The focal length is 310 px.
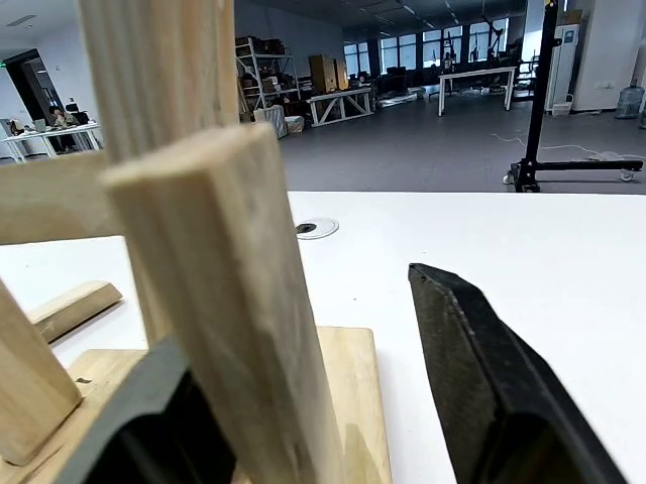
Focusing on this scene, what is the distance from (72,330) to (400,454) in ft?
0.890

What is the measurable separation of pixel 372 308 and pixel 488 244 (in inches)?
5.30

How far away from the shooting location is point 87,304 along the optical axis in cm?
25.8

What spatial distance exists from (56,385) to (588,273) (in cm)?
34.1

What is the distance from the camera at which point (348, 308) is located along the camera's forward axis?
23.1cm

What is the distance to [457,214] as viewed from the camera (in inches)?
13.60

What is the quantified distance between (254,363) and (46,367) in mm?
164

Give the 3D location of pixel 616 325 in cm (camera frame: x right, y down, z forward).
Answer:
(17.2, 4.2, 18.6)

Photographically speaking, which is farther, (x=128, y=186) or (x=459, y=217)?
(x=459, y=217)

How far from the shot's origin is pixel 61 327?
24.3 centimetres

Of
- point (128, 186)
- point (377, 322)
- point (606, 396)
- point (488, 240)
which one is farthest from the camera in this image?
point (488, 240)

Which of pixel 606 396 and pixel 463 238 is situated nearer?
pixel 606 396

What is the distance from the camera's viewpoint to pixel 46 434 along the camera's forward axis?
14.1 cm

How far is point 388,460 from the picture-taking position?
12.1 centimetres

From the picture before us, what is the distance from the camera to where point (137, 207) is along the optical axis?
0.138ft

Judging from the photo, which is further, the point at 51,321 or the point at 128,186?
the point at 51,321

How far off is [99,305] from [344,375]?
23.8 cm

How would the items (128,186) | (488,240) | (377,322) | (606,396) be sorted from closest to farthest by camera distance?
(128,186)
(606,396)
(377,322)
(488,240)

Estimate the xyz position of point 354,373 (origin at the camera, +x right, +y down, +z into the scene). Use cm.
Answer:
(1.0, 5.8, 15.2)

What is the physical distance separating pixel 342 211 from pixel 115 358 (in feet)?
0.950

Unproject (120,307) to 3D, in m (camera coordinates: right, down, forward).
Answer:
(-0.190, 0.044, 0.273)

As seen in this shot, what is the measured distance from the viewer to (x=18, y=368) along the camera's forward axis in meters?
0.139

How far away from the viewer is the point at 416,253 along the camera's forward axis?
286 mm
